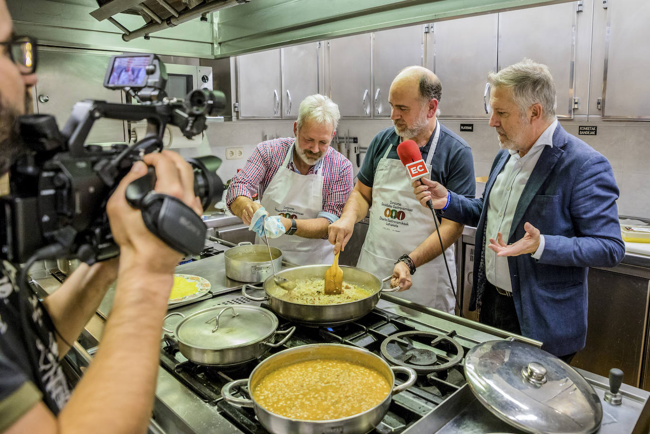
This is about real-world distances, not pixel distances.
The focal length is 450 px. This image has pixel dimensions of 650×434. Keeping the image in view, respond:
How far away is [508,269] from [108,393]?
1682 mm

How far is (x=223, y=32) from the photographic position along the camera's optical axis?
284 centimetres

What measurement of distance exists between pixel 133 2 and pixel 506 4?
53.7 inches

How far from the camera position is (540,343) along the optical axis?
141 cm

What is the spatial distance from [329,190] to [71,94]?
6.00 ft

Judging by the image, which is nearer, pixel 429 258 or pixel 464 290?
pixel 429 258

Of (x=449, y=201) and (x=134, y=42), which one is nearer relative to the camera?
(x=449, y=201)

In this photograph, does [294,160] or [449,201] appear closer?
[449,201]

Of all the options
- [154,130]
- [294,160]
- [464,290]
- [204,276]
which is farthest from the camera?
[464,290]

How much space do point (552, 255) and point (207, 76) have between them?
2945 mm

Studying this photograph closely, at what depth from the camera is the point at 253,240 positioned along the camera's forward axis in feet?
13.3

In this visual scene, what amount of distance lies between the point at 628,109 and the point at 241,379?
2913mm

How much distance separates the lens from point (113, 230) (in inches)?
27.9

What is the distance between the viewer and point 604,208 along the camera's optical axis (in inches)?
67.2

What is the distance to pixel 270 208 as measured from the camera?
2770 mm

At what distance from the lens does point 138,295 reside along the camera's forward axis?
68cm

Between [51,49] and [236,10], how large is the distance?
128cm

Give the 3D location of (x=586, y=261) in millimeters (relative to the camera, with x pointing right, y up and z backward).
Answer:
(948, -160, -1645)

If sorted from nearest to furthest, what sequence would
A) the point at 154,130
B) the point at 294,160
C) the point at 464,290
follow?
the point at 154,130, the point at 294,160, the point at 464,290

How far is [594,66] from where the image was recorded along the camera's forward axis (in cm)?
296

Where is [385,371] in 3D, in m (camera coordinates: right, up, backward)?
(0.15, -0.40, -1.17)

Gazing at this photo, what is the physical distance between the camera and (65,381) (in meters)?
0.76

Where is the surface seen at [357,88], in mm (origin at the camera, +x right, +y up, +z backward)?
(310, 1211, -4281)
